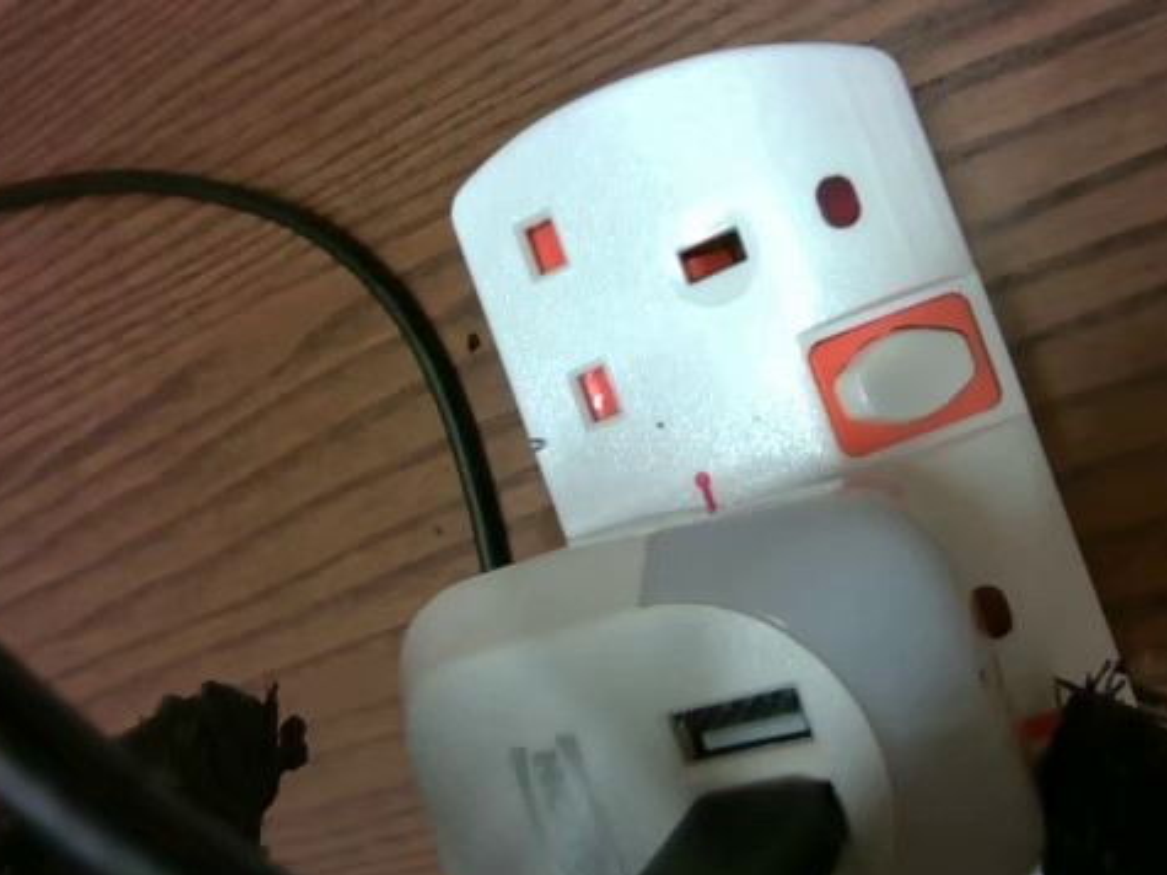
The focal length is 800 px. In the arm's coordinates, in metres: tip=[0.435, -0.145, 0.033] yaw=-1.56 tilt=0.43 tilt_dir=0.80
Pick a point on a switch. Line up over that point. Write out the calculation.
Switch: at (910, 369)
Where the gripper would land: (664, 731)
Offset right in the picture ≈ 0.026 m
Offset up in the picture ≈ 0.043 m
Picture right, in the arm's axes = (cos(yaw), sin(yaw)) = (cos(-1.56), sin(-1.56)) = (0.011, -1.000)
Picture up, in the arm's axes = (-sin(yaw), cos(yaw)) = (1.000, 0.011)
Move = offset right × picture right + offset up × picture up = 0.026 × (0.011, -1.000) + 0.043 × (1.000, 0.011) = (0.043, -0.026) m
Goal = tip + move = (0.435, -0.145) + (0.043, -0.026) = (0.478, -0.171) m
Length of the move = √(0.043² + (-0.026)²) = 0.050 m
Lined up already (within 0.02 m)? 0.050 ≥ 0.02, so no
